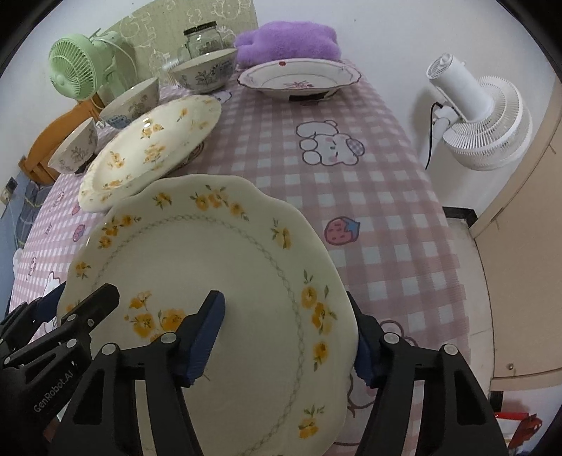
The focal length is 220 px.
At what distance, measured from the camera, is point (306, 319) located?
0.329ft

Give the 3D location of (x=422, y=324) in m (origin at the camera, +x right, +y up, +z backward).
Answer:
(0.090, -0.053, -0.106)

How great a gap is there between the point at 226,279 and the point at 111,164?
0.25m

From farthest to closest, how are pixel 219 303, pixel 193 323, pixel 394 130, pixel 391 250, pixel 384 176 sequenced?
pixel 394 130 > pixel 384 176 > pixel 391 250 > pixel 219 303 > pixel 193 323

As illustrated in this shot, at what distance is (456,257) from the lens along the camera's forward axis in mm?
122

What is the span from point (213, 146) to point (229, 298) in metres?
0.17

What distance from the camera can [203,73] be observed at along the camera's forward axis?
0.25m

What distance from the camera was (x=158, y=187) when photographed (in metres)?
0.14

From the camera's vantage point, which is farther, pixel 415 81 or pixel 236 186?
pixel 415 81

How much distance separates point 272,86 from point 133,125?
0.724ft

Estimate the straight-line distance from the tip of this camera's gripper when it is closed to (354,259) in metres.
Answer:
0.05

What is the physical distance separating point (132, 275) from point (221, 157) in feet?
0.45

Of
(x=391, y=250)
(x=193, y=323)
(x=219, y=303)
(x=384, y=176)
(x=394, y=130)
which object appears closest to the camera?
(x=193, y=323)

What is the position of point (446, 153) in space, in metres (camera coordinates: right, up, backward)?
(0.633, 0.329, -0.589)

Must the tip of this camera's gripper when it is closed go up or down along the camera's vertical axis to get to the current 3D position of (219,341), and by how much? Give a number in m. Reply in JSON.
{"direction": "down", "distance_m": 0.022}

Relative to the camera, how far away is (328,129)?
0.20m

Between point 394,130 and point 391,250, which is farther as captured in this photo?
point 394,130

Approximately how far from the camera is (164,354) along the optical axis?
0.06 m

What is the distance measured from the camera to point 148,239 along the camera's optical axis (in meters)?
0.14

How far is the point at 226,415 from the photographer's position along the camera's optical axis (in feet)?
0.29

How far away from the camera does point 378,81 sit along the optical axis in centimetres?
41.8

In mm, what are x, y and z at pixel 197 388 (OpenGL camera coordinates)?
(-48, -88, -100)

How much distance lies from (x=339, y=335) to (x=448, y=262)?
0.11 meters

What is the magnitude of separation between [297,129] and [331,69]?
183 millimetres

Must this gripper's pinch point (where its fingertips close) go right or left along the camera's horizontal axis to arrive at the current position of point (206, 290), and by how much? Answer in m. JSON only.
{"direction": "left", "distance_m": 0.047}

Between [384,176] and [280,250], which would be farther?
[384,176]

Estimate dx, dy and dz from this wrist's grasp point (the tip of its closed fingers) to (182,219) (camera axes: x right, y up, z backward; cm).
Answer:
(-7.0, 5.2, -1.5)
